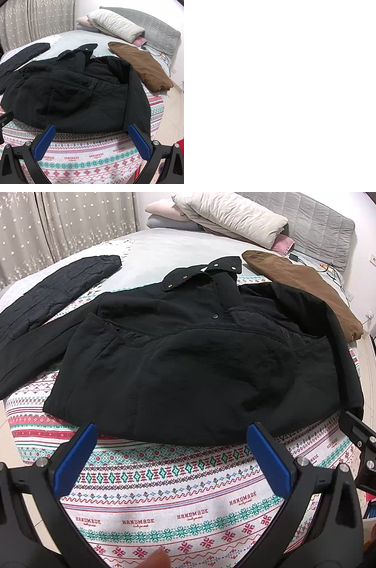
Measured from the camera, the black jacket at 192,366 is 191 mm away.
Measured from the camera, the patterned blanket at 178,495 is 181 mm away.
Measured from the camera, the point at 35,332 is 324 mm away.
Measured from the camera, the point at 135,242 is 880 mm away.
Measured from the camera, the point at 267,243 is 877 mm away.
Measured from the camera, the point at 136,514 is 161 mm away.
